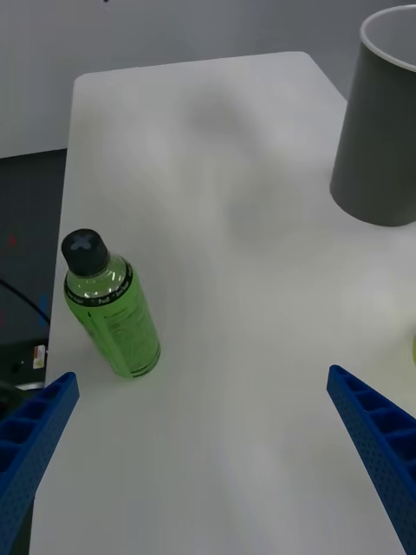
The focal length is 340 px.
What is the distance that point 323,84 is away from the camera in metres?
0.787

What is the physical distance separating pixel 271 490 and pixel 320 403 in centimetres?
10.4

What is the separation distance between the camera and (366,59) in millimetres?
393

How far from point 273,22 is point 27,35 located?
111.5 centimetres

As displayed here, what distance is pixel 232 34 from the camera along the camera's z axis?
1603 mm

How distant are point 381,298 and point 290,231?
0.162 metres

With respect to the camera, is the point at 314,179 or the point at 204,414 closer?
the point at 204,414

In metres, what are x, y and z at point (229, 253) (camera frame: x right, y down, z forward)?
(0.036, -0.039, 0.504)

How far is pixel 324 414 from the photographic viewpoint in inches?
14.60

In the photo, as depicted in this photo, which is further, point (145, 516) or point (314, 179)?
point (314, 179)

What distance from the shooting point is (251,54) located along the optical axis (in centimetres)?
169.5

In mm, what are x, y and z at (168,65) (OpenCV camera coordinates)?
(-94, -556, 872)

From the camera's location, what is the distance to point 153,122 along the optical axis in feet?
2.332

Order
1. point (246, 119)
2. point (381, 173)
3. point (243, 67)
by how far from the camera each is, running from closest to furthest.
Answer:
point (381, 173) → point (246, 119) → point (243, 67)

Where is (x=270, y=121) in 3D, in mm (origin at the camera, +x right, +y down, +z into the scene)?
(137, -329, 703)

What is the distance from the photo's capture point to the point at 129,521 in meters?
0.316

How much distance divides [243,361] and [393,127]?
0.332 metres

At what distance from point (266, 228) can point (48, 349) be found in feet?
1.154

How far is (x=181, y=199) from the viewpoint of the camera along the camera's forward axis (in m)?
0.574

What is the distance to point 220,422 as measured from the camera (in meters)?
0.367

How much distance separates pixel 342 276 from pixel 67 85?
173.0cm

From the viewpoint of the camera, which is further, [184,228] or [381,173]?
[184,228]

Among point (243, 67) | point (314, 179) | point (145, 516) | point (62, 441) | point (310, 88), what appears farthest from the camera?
point (243, 67)
